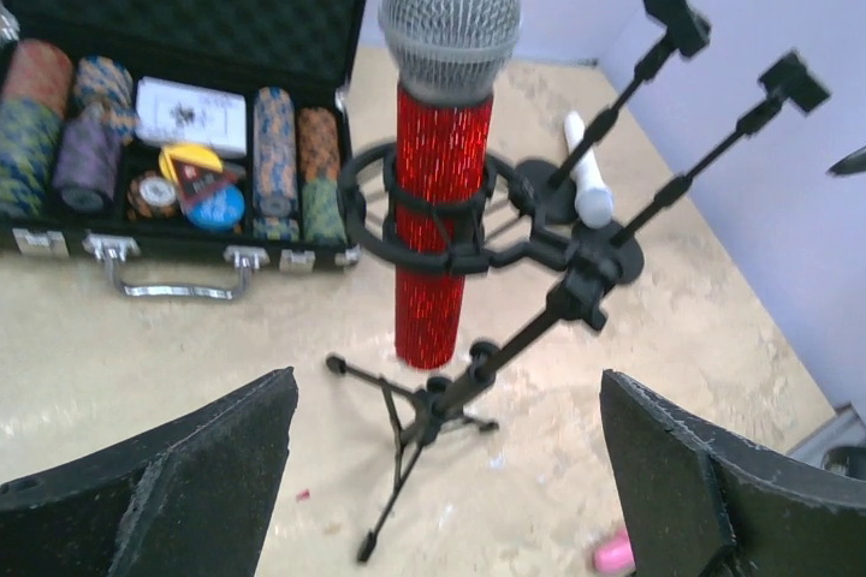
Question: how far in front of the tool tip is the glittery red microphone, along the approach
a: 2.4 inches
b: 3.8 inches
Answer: b: 3.8 inches

